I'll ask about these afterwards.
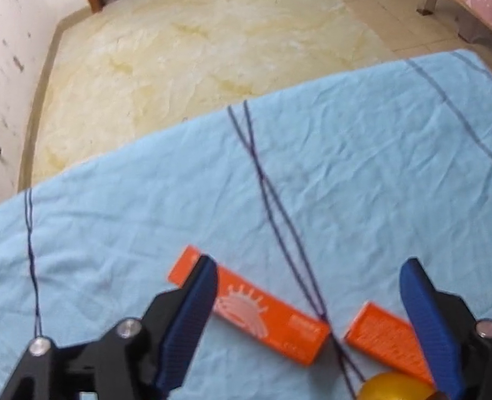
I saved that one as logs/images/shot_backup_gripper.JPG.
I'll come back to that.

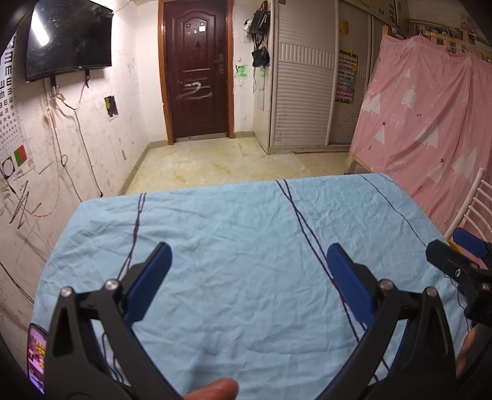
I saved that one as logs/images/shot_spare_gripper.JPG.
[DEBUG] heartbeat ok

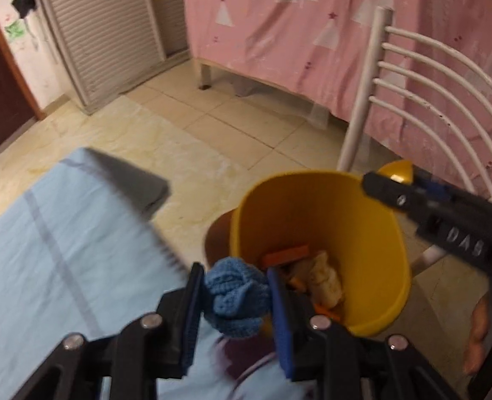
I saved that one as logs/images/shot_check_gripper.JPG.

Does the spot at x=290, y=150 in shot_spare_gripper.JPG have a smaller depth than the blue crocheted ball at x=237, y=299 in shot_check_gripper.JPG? no
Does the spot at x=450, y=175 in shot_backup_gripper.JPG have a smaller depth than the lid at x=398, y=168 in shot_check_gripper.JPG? no
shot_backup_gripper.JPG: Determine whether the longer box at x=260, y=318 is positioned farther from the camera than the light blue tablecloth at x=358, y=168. no
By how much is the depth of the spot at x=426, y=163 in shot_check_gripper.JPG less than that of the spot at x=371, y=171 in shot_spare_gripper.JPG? 484mm
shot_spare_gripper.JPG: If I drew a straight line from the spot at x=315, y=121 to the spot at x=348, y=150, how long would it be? 698mm
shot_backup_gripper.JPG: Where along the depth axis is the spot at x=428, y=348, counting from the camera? 81mm
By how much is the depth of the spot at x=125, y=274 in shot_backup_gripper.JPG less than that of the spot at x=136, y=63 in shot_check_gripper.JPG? 1507mm
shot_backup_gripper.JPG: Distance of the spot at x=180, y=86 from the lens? 1395mm
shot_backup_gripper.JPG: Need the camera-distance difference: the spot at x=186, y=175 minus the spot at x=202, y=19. -1395mm
